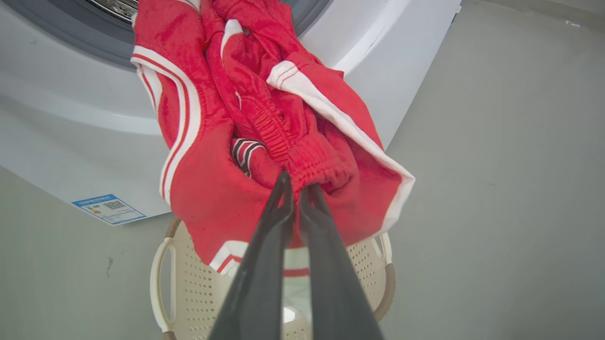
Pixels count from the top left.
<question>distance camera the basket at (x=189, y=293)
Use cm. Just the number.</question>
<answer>34.7</answer>
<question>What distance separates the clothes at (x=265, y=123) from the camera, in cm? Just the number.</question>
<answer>17.1</answer>
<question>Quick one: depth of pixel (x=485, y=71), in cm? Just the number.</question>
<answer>80.7</answer>
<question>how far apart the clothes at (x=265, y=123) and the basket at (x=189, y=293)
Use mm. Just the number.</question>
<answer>320</answer>
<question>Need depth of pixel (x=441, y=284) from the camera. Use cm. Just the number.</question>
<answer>43.2</answer>
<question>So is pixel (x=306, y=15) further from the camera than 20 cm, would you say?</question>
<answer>Yes</answer>
